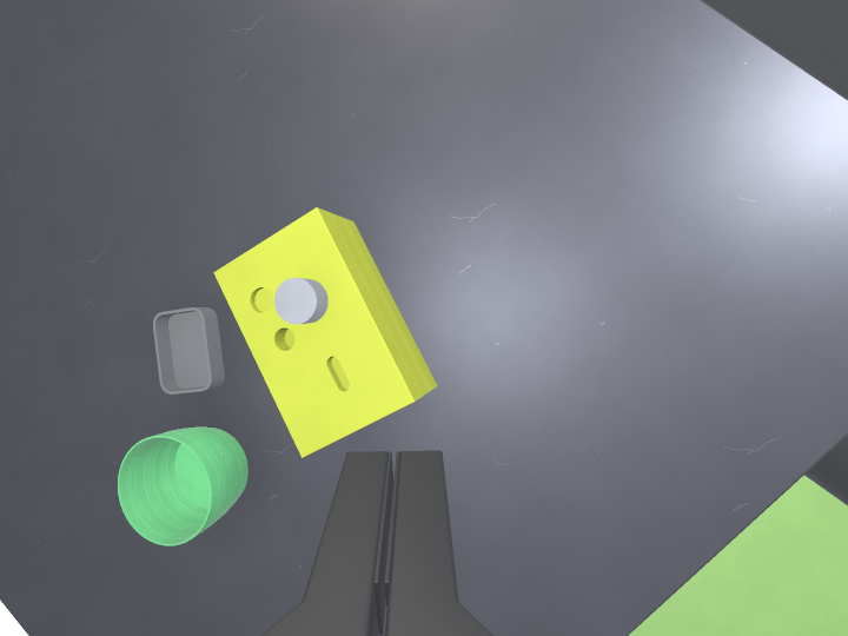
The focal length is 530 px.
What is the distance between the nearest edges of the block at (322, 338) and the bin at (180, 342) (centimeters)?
5.1 centimeters.

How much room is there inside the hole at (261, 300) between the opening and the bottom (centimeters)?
0.5 centimeters.

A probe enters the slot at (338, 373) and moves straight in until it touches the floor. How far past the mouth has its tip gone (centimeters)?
0.7 centimeters.

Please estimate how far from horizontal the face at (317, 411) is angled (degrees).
0°.

